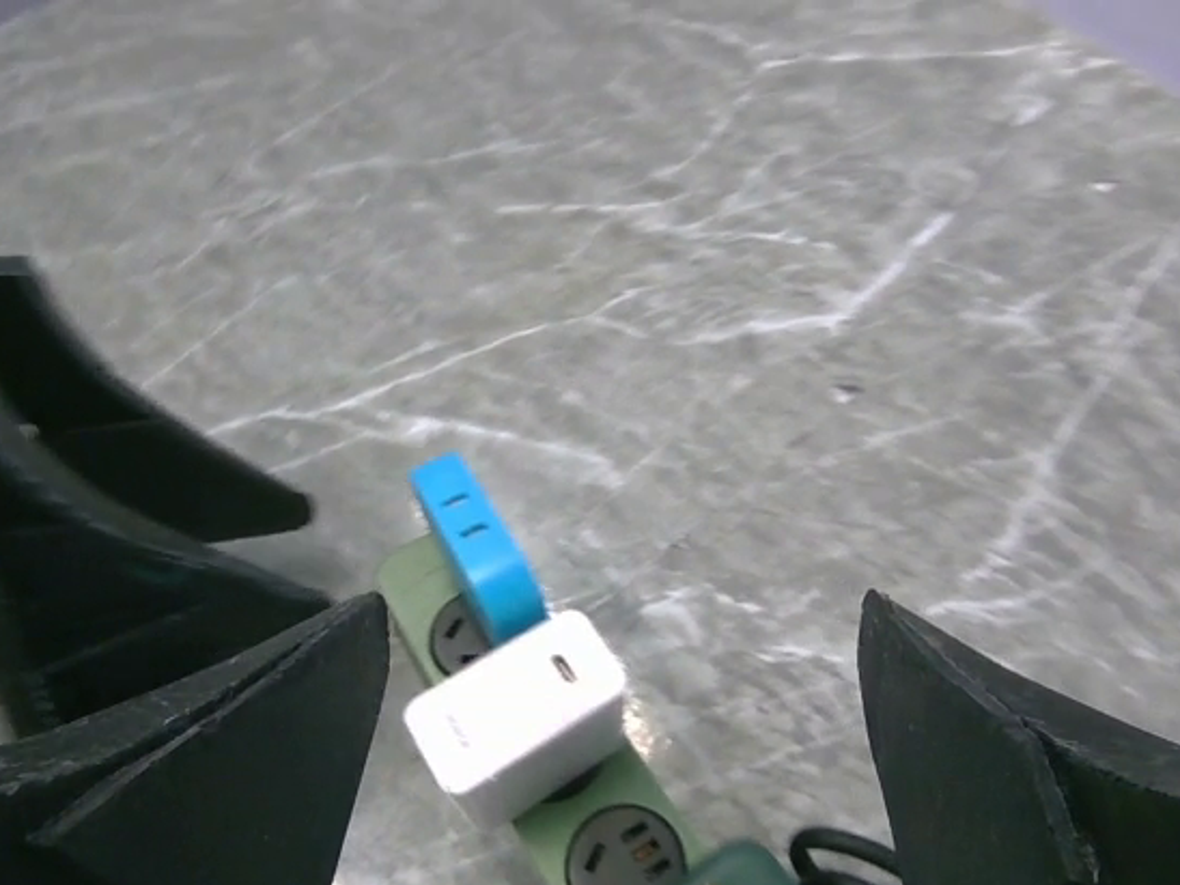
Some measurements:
A scan reads the image's pixels row by row starting from the top. Which does it reach first, the round socket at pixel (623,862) or the pale green socket block at pixel (418,582)?

The pale green socket block

Which would a vertical shutter slit moving right-to-left across the frame expose first, the pale green socket block at pixel (418,582) or the round socket?

The round socket

